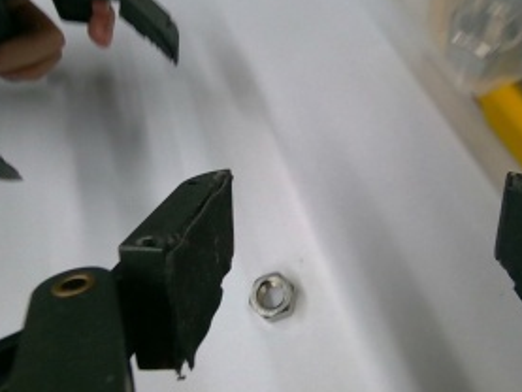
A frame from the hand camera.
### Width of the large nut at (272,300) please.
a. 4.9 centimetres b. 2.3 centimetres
b

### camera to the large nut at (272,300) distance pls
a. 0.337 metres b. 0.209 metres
b

